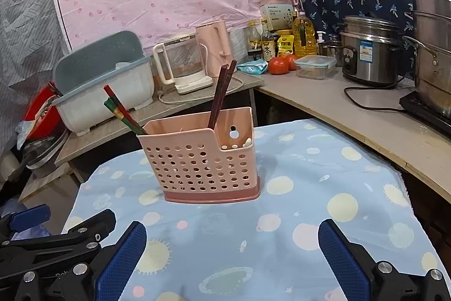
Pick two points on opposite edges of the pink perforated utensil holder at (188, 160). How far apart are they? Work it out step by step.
Actual span: about 15.9 cm
Opposite edges: (193, 114), (204, 203)
Span in the image = sqrt((204 - 193)^2 + (203 - 114)^2) = 90 px
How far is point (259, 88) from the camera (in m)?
0.75
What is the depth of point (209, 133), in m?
0.30
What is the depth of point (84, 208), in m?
0.41
